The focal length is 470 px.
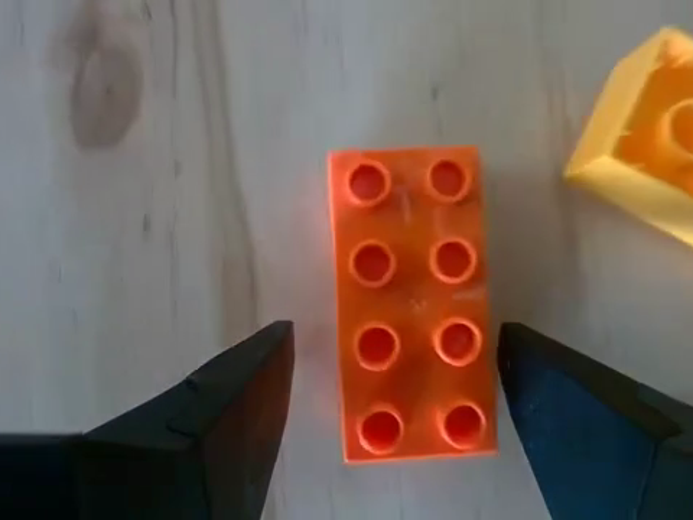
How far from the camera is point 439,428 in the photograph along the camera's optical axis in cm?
9.0

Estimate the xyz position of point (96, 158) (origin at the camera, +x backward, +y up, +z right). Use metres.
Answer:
(-0.116, 0.025, -0.061)

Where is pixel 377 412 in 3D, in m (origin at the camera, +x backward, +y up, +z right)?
(-0.089, -0.029, 0.006)

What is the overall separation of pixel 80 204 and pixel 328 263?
6.2 cm

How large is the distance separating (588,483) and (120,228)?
0.111 meters

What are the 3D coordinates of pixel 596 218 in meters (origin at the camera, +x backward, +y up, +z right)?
(-0.115, 0.010, 0.063)

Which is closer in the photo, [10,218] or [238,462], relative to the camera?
[238,462]

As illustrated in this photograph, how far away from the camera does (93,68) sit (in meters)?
0.117

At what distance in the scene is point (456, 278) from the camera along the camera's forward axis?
0.091 meters

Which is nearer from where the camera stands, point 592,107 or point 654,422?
point 654,422

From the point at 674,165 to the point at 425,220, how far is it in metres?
0.053

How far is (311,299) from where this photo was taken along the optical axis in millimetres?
114

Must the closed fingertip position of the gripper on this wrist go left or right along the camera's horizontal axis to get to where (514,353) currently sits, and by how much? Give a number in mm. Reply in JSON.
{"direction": "right", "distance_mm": 21}

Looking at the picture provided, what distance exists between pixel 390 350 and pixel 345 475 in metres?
0.041

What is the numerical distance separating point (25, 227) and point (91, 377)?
4.0cm

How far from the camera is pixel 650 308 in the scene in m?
0.114

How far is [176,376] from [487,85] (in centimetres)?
10.5

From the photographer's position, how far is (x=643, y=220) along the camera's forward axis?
0.374ft

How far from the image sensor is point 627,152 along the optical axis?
0.316ft

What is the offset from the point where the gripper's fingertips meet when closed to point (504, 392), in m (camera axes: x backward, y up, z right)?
(-0.002, -0.012, 0.024)

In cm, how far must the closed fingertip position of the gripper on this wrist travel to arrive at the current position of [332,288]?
2.2

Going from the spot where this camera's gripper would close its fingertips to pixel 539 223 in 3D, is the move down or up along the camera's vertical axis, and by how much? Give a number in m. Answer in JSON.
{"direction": "up", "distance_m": 0.029}

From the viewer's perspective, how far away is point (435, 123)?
0.381 feet

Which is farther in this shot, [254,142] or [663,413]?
[254,142]

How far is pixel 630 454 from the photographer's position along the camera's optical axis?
0.202 feet
